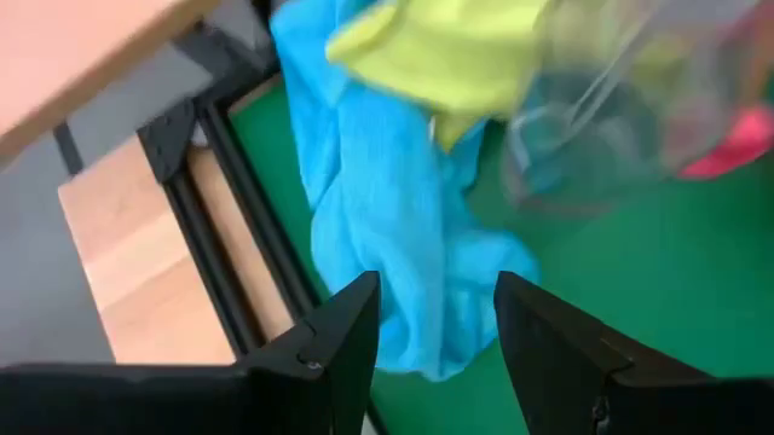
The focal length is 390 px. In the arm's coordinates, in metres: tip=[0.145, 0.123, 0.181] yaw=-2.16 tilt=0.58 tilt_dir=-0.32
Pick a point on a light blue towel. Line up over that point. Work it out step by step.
Light blue towel: pixel (396, 228)
Going straight down, the gripper lands at: (447, 297)
Offset right in the picture ≈ -0.030 m
Offset up in the picture ≈ 0.043 m
Picture right, in the arm's axes = (cos(yaw), sin(yaw)) = (cos(-2.16), sin(-2.16)) = (-0.556, -0.831)
Picture up, in the arm's axes = (-sin(yaw), cos(yaw)) = (0.831, -0.556)
Move = offset right × picture right + offset up × picture up = -0.030 × (-0.556, -0.831) + 0.043 × (0.831, -0.556) = (0.052, 0.001) m
New position = tip + move = (0.145, 0.123) + (0.052, 0.001) = (0.197, 0.124) m
Distance to move = √(0.052² + 0.001²) = 0.052 m
Lined up to begin with (within 0.02 m)? 0.052 ≥ 0.02, so no
